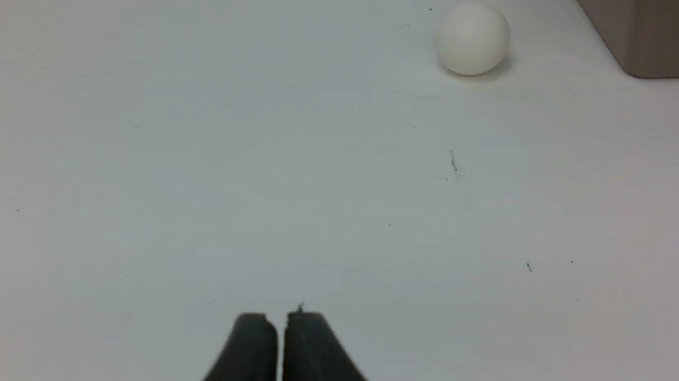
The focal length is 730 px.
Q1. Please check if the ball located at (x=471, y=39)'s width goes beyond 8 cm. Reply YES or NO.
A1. NO.

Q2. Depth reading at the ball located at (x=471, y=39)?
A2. 40.0 cm.

